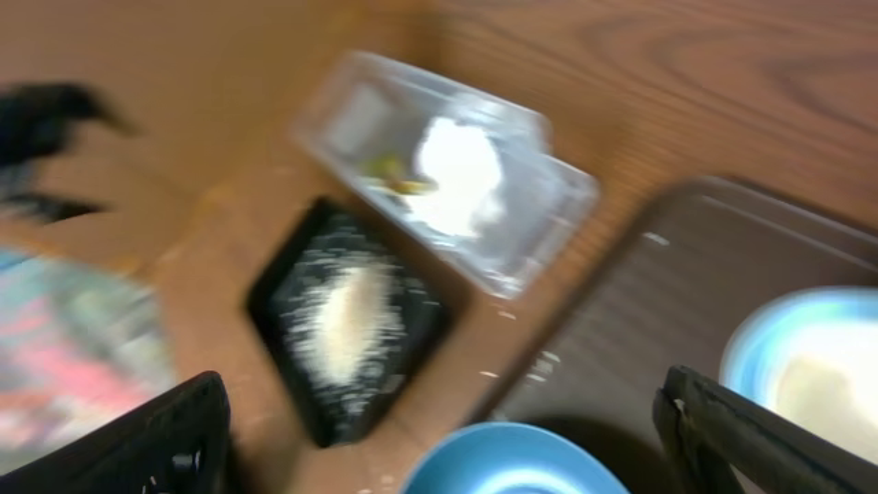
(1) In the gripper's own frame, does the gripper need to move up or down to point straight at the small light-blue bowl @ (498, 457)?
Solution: Down.
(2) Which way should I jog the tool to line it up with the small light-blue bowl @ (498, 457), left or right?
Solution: Right.
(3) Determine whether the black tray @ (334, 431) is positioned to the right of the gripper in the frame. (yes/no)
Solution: No.
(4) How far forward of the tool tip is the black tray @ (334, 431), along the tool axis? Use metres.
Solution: Roughly 0.262m.
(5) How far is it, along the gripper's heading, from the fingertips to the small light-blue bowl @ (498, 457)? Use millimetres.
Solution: Roughly 164mm.
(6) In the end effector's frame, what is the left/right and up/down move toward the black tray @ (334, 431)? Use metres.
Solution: Left: 0.105m, then down: 0.292m.
